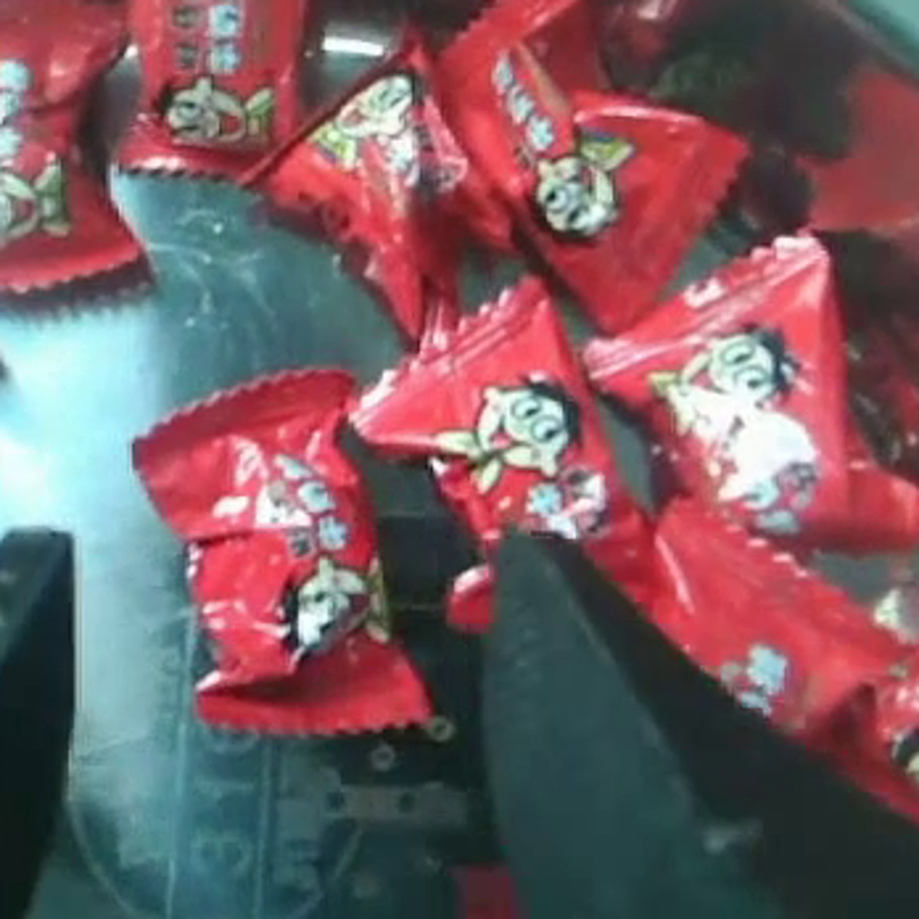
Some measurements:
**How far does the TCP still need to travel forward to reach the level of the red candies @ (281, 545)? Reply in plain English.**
31 millimetres more.

